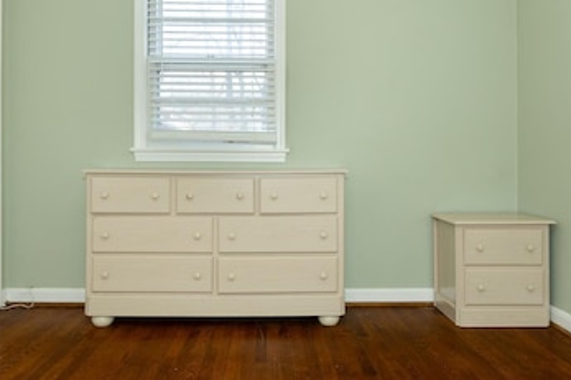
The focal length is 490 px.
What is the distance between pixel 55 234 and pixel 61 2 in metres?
1.49

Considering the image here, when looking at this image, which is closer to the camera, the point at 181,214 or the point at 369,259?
the point at 181,214

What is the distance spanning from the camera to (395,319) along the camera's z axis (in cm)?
296

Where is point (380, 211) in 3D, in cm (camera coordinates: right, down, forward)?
(62, 13, 322)

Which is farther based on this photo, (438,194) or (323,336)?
(438,194)

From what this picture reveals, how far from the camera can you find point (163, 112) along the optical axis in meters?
3.17

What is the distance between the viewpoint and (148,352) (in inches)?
95.8

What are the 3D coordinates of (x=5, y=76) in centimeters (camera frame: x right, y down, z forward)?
(-179, -73, 307)

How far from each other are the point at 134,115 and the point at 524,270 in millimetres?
2498

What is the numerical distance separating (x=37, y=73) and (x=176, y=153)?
104 cm

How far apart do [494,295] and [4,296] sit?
2989 mm

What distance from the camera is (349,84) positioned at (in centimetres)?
316

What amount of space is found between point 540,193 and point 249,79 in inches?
75.9

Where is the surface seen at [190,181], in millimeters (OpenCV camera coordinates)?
(-535, -51, 2733)

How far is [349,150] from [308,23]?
86 cm

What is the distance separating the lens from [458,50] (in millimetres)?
3186

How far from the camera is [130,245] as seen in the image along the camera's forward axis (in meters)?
2.73

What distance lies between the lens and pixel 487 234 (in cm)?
278

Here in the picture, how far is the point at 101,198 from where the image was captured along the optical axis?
107 inches

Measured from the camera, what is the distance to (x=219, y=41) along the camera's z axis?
3147 millimetres
